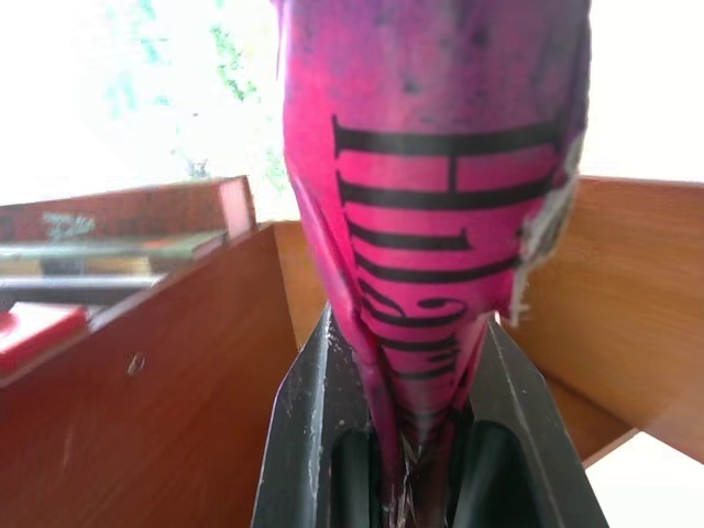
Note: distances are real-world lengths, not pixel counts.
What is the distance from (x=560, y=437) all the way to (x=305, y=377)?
0.122 ft

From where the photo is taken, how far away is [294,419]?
6.1 cm

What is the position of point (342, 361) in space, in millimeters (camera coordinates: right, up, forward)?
(-1, -15, 67)

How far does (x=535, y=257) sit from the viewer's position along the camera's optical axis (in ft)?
0.185

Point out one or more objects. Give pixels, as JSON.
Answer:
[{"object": "book", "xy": [439, 209]}]

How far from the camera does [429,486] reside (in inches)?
2.71

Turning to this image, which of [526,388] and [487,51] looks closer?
[487,51]

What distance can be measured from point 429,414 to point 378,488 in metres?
0.015

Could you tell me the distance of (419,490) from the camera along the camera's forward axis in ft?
0.227

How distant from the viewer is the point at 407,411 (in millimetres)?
63

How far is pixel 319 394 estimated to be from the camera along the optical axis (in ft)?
0.209

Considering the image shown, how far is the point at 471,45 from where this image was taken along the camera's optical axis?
0.136 ft

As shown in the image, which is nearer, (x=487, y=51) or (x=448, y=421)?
(x=487, y=51)

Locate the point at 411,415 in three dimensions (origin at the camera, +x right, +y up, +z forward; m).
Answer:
(0.009, -0.022, 0.063)

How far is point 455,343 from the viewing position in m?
0.057

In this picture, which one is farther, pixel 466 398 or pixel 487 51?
pixel 466 398

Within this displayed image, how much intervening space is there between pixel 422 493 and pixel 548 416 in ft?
0.078
